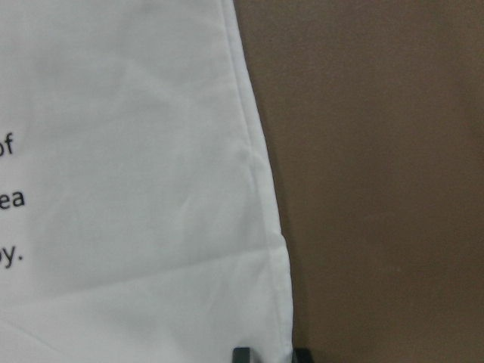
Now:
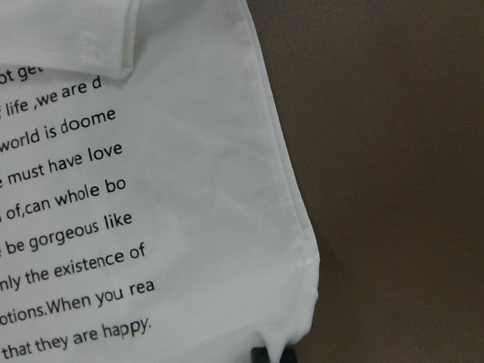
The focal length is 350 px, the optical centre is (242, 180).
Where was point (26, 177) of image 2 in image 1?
out of view
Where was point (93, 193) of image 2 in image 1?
out of view
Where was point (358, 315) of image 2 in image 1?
[317, 251]
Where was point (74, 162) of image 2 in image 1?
out of view
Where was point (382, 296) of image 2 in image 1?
[351, 225]
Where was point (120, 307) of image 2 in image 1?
out of view
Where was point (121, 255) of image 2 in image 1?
out of view
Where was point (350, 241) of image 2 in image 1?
[314, 147]
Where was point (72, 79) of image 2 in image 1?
out of view
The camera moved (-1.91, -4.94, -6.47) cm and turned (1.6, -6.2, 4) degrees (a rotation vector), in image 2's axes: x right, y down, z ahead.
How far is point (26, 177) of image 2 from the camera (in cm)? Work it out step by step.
Same point in image 1: out of view, so can't triangulate
Depth ≈ 23.4 cm
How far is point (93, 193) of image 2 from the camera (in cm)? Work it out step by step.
Same point in image 1: out of view, so can't triangulate
Depth ≈ 22.8 cm
